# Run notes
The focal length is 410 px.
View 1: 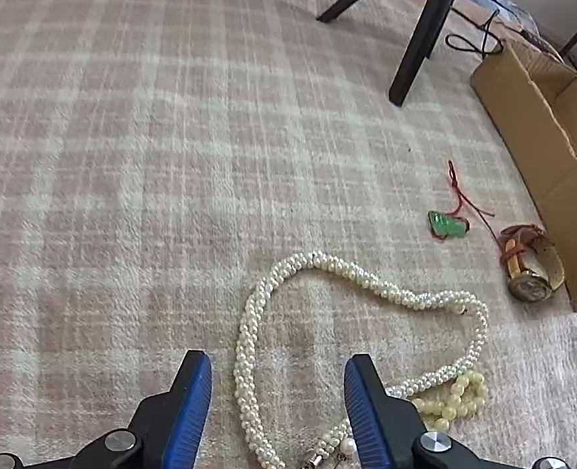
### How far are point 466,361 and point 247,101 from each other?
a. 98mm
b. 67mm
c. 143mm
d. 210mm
d

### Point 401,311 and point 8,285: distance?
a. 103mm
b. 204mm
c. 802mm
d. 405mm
b

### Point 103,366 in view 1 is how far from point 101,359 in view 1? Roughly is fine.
3mm.

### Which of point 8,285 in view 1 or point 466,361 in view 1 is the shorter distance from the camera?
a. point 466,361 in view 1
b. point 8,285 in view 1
b

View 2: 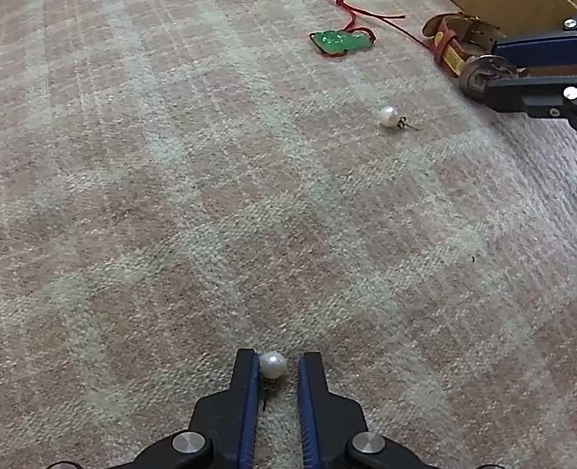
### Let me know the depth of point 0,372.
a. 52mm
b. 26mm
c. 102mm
c

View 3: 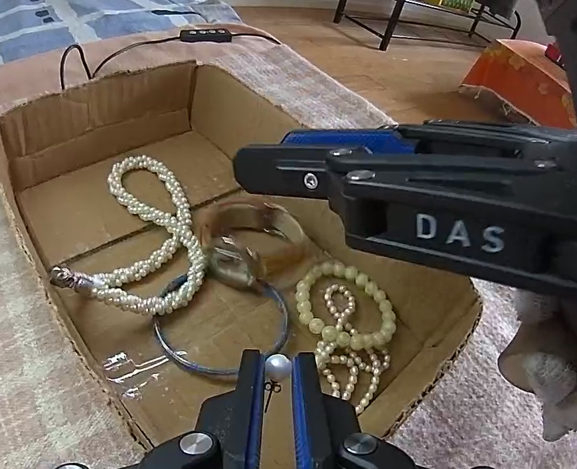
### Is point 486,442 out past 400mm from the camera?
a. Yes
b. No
b

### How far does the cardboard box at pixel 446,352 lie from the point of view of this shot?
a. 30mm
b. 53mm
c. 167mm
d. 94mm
c

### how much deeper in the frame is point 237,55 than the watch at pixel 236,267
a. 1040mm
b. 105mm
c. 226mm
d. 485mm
c

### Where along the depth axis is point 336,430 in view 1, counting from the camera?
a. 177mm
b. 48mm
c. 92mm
a

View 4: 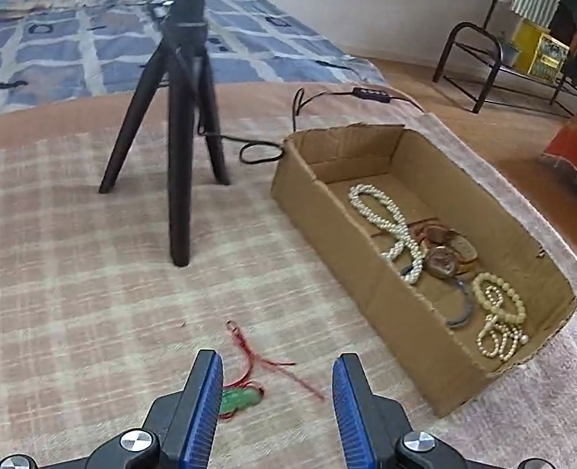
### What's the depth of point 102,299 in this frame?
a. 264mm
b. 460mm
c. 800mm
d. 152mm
a

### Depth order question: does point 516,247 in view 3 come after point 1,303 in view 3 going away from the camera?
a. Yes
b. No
b

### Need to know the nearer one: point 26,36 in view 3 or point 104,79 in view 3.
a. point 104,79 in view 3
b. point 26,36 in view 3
a

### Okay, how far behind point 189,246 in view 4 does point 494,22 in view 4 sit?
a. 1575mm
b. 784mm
a

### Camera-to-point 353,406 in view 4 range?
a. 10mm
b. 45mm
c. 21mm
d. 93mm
d

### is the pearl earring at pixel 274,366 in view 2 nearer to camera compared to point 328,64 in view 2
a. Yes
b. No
a

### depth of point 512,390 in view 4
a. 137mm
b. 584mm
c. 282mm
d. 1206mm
c

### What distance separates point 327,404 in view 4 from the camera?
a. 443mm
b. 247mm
b

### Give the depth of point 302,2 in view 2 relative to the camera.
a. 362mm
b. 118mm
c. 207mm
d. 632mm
c

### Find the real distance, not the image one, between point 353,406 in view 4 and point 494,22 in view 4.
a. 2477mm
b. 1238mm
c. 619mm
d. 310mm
a

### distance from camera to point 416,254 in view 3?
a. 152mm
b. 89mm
b

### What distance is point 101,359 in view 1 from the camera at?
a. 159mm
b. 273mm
a

